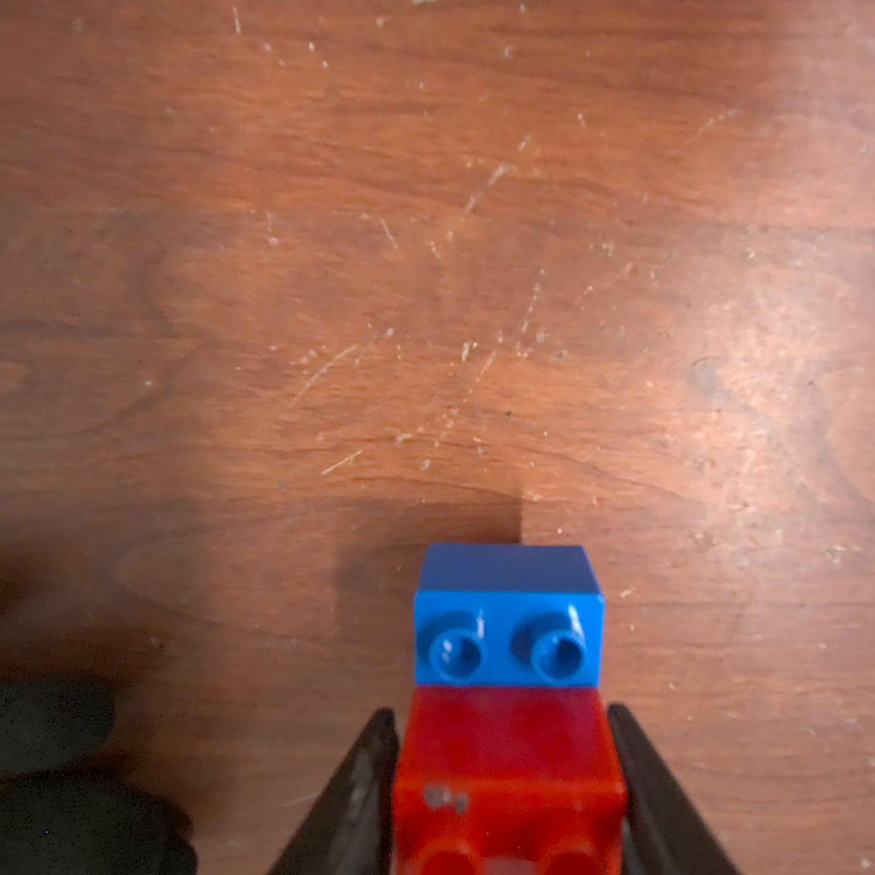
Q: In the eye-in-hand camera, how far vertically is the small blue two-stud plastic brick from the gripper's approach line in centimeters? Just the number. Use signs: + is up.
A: +2.5
